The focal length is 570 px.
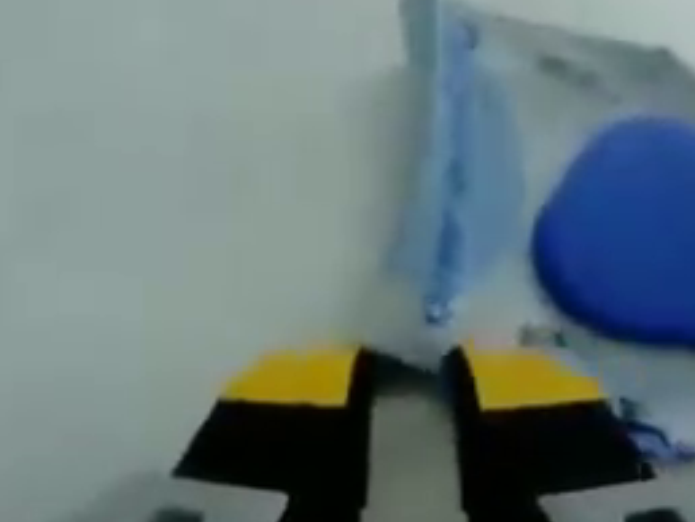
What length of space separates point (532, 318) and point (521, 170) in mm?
40

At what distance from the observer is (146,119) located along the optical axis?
0.14 metres

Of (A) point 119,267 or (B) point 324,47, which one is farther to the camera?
(B) point 324,47

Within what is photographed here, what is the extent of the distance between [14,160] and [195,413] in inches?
3.10

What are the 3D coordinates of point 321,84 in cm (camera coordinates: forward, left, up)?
(15.8, 0.8, 5.0)

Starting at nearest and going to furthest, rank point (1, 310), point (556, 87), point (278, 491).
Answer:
point (278, 491) < point (1, 310) < point (556, 87)

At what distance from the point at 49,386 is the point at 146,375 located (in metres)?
0.02

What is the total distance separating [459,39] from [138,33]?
9.4 centimetres

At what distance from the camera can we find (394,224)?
5.84 inches

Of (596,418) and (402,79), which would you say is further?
(402,79)

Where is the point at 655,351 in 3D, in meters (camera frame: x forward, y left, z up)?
(0.142, -0.083, -0.029)

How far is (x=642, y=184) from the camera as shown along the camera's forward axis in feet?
0.50

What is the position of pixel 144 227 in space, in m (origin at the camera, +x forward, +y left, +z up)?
(0.135, 0.050, 0.006)

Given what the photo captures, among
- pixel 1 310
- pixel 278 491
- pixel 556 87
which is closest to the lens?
pixel 278 491

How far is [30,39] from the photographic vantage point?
144mm

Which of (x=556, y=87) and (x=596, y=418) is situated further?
(x=556, y=87)

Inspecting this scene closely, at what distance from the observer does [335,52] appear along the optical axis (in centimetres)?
16.4

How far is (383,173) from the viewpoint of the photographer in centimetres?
15.3

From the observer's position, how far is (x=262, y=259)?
13.9 cm

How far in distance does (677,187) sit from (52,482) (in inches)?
7.41

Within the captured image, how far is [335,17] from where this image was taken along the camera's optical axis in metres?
0.17

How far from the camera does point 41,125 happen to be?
137 mm

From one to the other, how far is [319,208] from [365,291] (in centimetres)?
2.4
